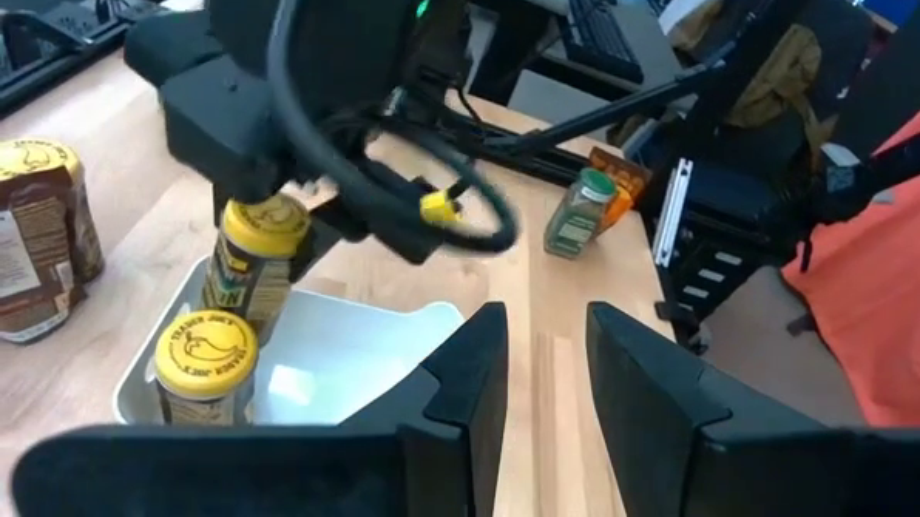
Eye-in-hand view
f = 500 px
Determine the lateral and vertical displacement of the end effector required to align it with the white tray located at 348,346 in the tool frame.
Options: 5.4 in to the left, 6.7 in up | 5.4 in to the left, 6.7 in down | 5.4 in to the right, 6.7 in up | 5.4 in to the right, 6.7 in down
5.4 in to the left, 6.7 in down
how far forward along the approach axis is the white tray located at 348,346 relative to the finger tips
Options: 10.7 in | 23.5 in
10.7 in
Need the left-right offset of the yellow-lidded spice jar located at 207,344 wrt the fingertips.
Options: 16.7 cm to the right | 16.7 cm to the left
16.7 cm to the left
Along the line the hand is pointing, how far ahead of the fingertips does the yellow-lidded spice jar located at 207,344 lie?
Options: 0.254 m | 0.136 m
0.136 m
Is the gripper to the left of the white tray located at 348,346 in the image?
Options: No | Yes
No
